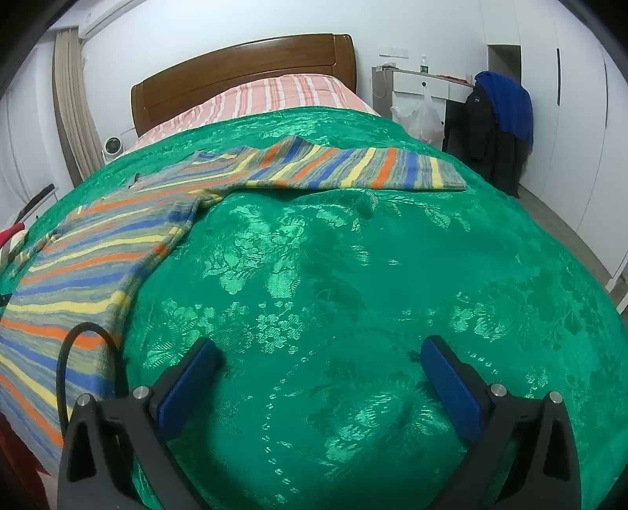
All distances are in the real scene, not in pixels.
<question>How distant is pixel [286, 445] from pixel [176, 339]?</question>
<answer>0.075 metres.</answer>
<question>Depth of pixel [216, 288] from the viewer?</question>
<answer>0.130 metres.</answer>
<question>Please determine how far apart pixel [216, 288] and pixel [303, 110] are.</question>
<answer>0.847 metres.</answer>
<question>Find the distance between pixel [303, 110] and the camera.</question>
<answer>0.750 metres.</answer>
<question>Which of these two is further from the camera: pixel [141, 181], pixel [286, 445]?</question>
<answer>Pixel [141, 181].</answer>
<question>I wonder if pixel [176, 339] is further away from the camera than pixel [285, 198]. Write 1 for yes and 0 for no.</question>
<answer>0</answer>
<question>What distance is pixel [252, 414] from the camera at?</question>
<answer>0.079 metres.</answer>
